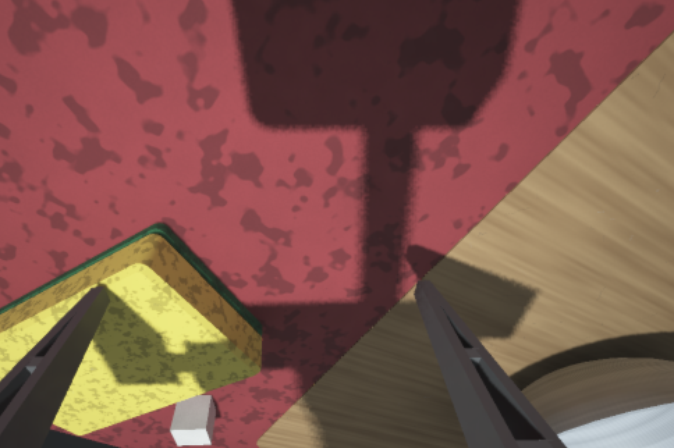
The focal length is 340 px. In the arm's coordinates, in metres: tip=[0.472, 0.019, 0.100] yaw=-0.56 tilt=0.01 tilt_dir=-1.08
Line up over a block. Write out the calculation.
Block: pixel (194, 420)
Going straight down, the gripper lands at: (264, 239)
Error right in the image ≈ -0.047 m
Error up in the image ≈ -0.115 m
Image right, in the arm's axes = (cos(yaw), sin(yaw)) = (cos(-0.56), sin(-0.56)) = (0.847, -0.531)
Image up, in the arm's axes = (-sin(yaw), cos(yaw)) = (0.531, 0.847)
Move = error right × image right + error up × image up = -0.047 × (0.847, -0.531) + (-0.115) × (0.531, 0.847) = (-0.101, -0.072) m
New position = tip + move = (0.472, 0.019) + (-0.101, -0.072) = (0.371, -0.053) m
Distance to move = √((-0.101)² + (-0.072)²) = 0.124 m
Lined up to begin with (within 0.02 m)? 0.124 ≥ 0.02, so no
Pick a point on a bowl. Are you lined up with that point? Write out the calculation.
Bowl: pixel (642, 438)
Going straight down, the gripper lands at: (264, 239)
Error right in the image ≈ 0.230 m
Error up in the image ≈ -0.152 m
Image right, in the arm's axes = (cos(yaw), sin(yaw)) = (cos(-0.56), sin(-0.56)) = (0.847, -0.531)
Image up, in the arm's axes = (-sin(yaw), cos(yaw)) = (0.531, 0.847)
Move = error right × image right + error up × image up = 0.230 × (0.847, -0.531) + (-0.152) × (0.531, 0.847) = (0.114, -0.251) m
New position = tip + move = (0.472, 0.019) + (0.114, -0.251) = (0.586, -0.232) m
Distance to move = √(0.114² + (-0.251)²) = 0.276 m
Lined up (within 0.02 m)? 0.276 ≥ 0.02, so no
